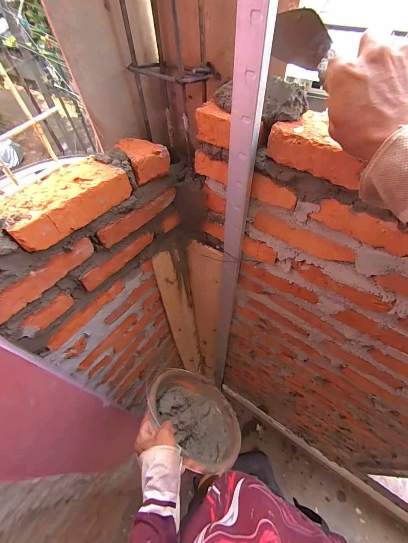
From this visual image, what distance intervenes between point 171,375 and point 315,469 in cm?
161.8

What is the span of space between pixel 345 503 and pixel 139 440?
1845 millimetres

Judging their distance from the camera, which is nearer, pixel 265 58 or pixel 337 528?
pixel 265 58

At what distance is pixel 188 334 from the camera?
114.3 centimetres

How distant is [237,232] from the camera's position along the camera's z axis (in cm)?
50.1

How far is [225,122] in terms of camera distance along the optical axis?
37.5 cm

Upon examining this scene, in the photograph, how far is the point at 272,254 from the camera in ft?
1.730

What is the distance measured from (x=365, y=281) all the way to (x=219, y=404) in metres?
0.516

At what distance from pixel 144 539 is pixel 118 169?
1.921 feet

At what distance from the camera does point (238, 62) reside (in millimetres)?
288

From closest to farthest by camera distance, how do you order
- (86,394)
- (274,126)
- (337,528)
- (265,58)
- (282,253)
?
(265,58) < (274,126) < (282,253) < (86,394) < (337,528)

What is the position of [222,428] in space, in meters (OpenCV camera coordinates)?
(0.050, 0.412, 0.680)

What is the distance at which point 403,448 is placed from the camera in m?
0.818

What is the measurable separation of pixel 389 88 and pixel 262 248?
1.142ft

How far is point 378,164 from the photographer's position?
211 mm

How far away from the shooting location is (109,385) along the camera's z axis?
796 millimetres

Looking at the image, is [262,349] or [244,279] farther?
[262,349]

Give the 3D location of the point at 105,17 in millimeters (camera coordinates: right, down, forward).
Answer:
(-156, -405, 391)

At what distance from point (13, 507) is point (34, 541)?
38.5 cm

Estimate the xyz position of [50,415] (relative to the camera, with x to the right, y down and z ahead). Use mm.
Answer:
(-297, 277, 509)

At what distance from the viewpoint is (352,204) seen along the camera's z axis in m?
0.357

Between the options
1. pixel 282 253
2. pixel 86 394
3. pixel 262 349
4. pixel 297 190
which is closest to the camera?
pixel 297 190
